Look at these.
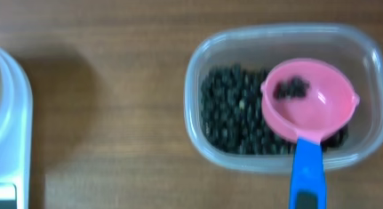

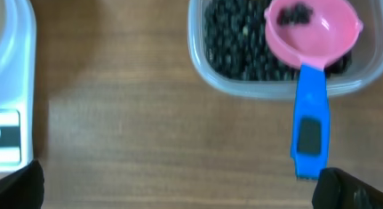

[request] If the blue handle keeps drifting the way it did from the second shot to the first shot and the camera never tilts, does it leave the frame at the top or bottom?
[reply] Bottom.
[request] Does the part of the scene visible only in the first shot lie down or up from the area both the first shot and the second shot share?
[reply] Up.
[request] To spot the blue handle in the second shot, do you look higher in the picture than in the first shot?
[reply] Yes.
